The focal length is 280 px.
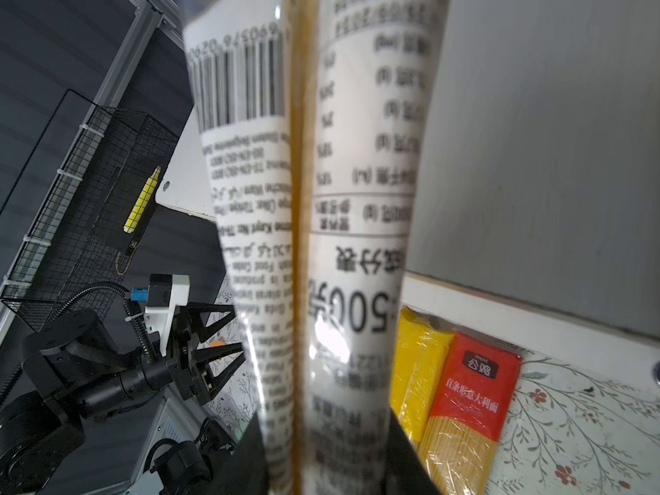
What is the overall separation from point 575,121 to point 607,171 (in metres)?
0.024

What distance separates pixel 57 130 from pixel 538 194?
721 mm

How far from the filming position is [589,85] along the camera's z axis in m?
0.115

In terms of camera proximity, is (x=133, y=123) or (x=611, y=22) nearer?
(x=611, y=22)

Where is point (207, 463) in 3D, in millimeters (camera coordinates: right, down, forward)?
(-223, 369, 511)

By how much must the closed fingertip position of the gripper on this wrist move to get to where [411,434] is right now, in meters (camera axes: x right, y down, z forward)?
(0.118, 0.199, 0.305)

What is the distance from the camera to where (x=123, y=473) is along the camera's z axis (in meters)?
0.717

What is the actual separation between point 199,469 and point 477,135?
2.007 feet

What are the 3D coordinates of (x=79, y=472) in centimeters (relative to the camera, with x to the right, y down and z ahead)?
(-57.5, 48.3, 63.8)

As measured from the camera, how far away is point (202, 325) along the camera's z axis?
17.40 inches

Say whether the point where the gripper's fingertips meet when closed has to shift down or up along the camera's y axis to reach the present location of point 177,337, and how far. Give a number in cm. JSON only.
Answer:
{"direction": "down", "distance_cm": 6.4}

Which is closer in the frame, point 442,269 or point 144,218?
point 442,269

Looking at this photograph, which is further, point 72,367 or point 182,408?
point 182,408

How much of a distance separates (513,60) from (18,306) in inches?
29.82

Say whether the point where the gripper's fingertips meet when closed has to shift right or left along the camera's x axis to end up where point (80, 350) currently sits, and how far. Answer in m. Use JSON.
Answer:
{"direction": "left", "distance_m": 0.268}

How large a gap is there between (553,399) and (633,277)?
35.5cm

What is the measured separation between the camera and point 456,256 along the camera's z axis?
4.90 inches

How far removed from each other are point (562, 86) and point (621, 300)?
0.284 ft

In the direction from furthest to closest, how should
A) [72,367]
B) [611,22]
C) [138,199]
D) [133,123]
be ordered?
[133,123] → [138,199] → [72,367] → [611,22]

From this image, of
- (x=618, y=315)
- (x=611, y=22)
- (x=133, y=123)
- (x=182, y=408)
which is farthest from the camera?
(x=182, y=408)

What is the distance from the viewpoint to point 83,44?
50.0 cm

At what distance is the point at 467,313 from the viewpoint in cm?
12.0

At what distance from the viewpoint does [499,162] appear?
4.97 inches

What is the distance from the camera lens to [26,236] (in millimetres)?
477

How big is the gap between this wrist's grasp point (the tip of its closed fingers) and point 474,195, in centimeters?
10.4

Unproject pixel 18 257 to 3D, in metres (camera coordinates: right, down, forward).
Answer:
(-0.545, 0.016, 0.476)

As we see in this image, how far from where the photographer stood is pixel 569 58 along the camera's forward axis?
122 millimetres
